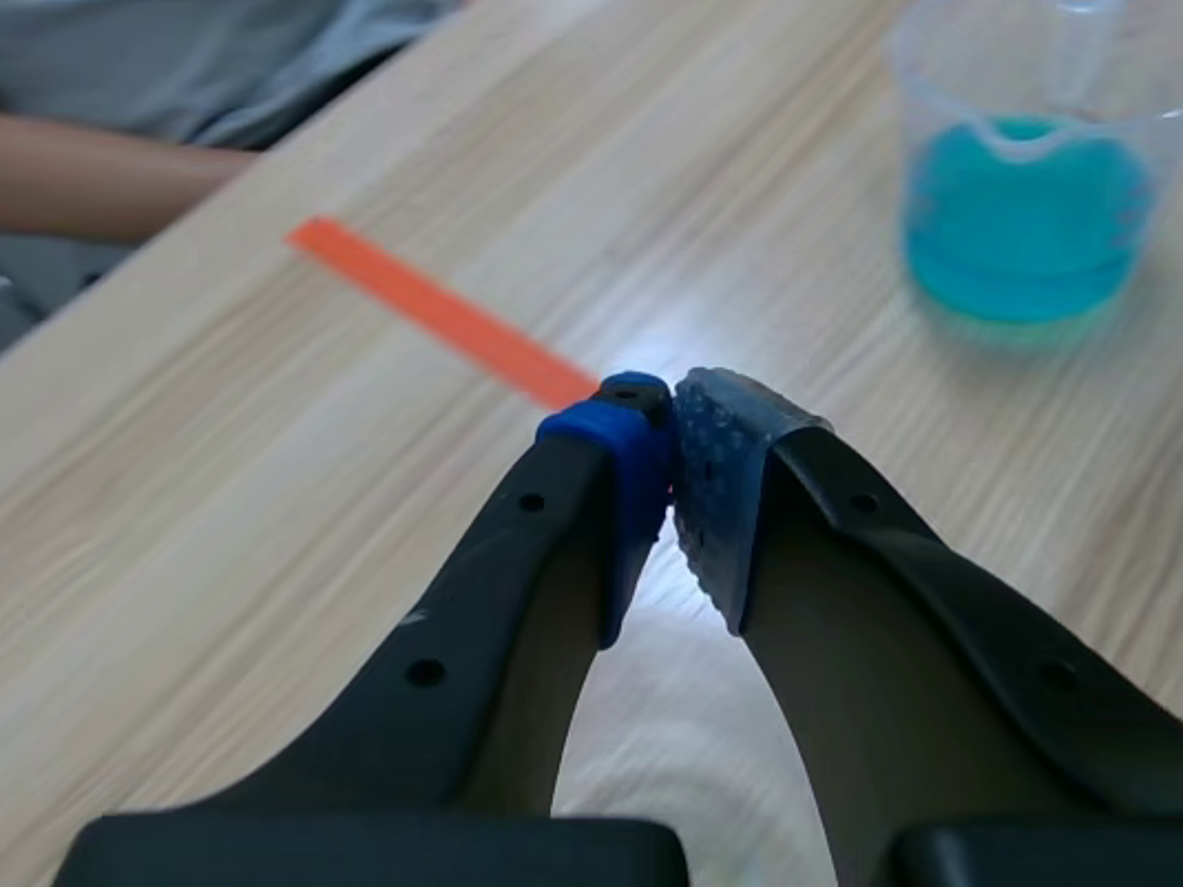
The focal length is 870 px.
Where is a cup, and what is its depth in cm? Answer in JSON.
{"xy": [1062, 91], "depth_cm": 29.7}
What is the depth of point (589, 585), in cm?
8.9
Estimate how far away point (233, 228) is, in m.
0.41
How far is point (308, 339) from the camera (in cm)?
35.4
